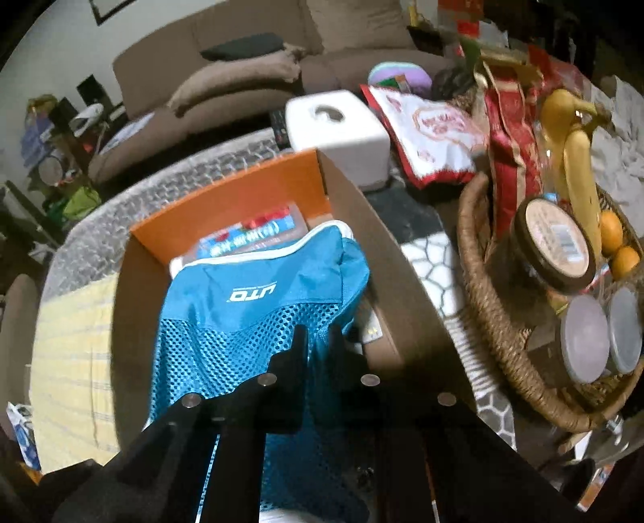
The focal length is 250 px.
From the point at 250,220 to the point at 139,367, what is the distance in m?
0.194

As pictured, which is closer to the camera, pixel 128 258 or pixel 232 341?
pixel 232 341

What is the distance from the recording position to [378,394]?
0.224 ft

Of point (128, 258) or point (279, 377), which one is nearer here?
point (279, 377)

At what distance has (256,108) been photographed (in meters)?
0.760

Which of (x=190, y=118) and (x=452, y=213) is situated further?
(x=190, y=118)

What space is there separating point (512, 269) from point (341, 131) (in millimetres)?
233

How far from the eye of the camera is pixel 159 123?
2.491 ft

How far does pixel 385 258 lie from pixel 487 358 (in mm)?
150

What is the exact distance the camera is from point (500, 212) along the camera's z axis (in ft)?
0.718

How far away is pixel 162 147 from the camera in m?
0.796

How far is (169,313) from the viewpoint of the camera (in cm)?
15.7

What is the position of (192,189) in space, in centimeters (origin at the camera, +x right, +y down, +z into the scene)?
(-22.9, -14.3, 40.1)

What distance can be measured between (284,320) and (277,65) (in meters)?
0.885

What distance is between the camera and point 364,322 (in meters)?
0.219

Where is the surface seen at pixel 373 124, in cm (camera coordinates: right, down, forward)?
(6.9, -17.0, 25.6)

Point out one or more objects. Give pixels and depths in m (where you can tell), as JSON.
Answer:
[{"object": "woven basket", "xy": [483, 306], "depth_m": 0.151}, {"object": "open cardboard box", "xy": [137, 282], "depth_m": 0.216}, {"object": "brown sofa", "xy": [242, 52]}]

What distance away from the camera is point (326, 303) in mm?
144
